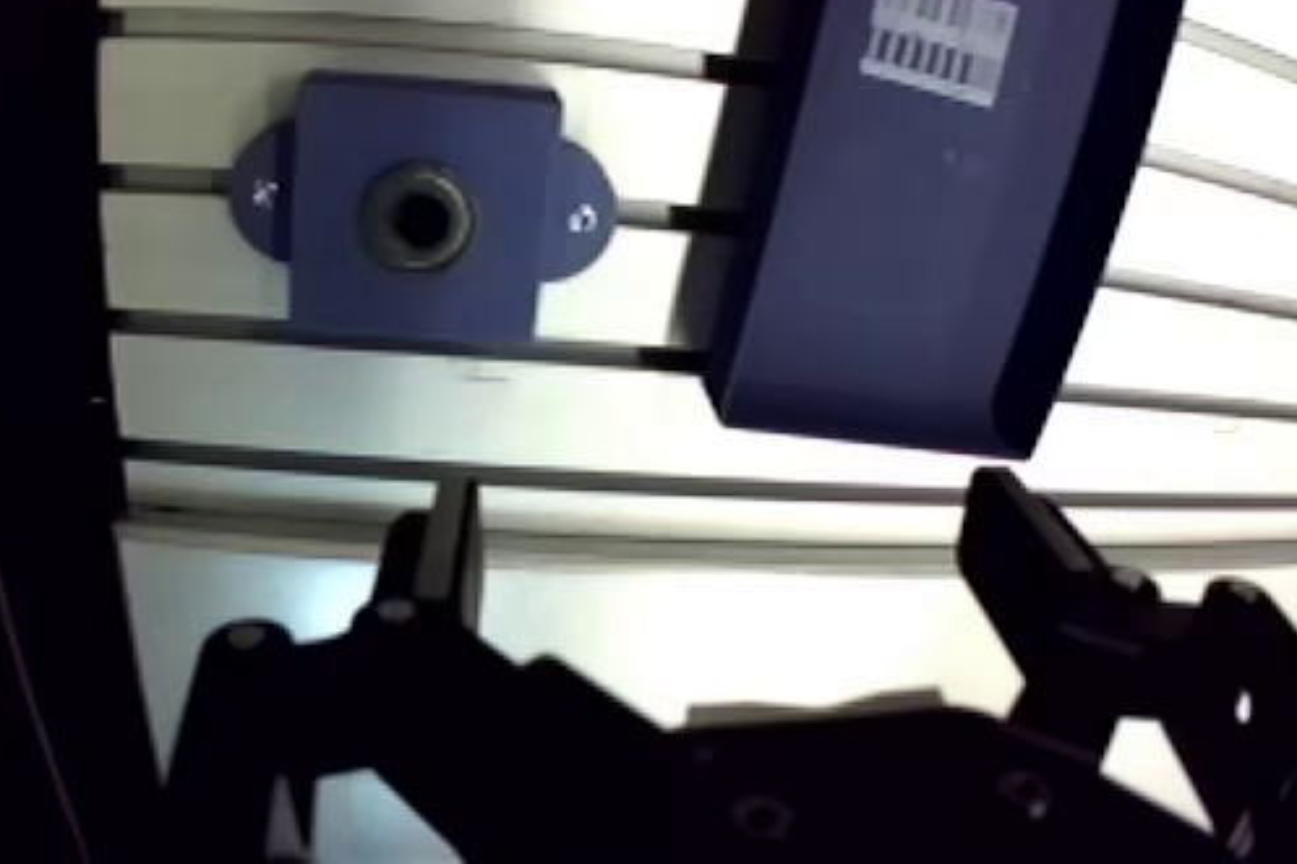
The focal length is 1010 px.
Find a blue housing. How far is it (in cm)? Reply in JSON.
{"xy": [491, 142], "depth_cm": 27.5}
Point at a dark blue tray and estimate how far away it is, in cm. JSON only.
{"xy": [888, 249], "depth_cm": 32.0}
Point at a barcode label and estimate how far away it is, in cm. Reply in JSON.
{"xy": [943, 32], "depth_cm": 28.5}
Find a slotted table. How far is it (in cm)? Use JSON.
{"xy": [366, 418], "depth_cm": 33.9}
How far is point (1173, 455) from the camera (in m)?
0.380
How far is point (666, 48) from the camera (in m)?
0.293
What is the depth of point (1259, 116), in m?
0.309
